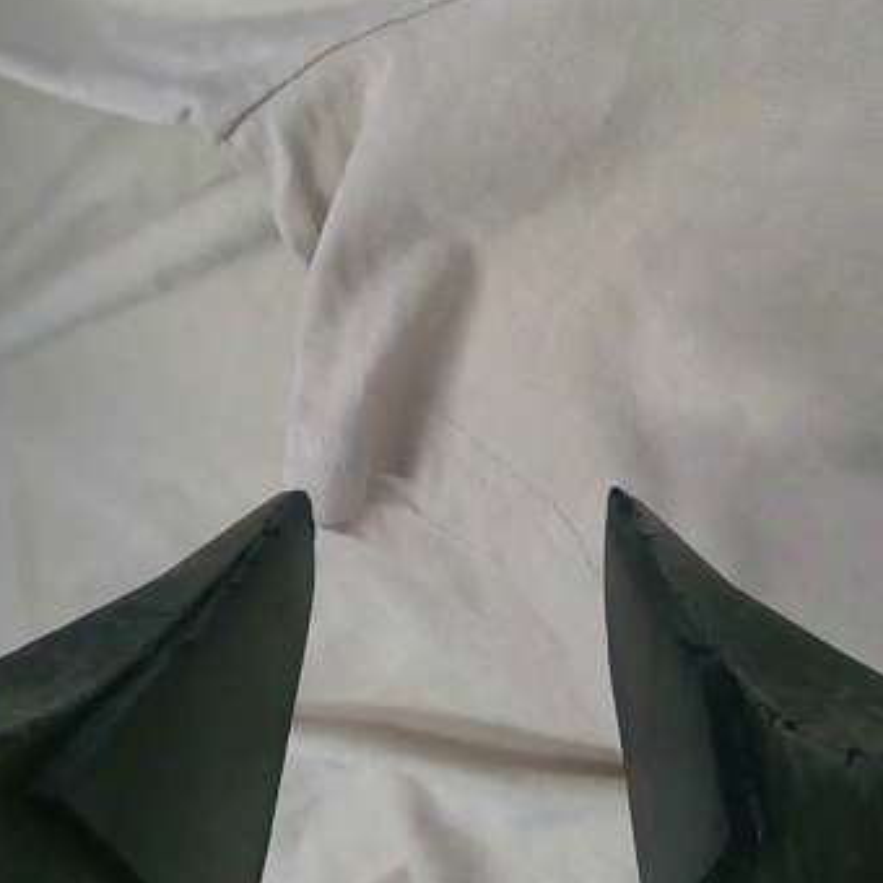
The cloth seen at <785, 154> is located eight centimetres from the end effector's fingertips.
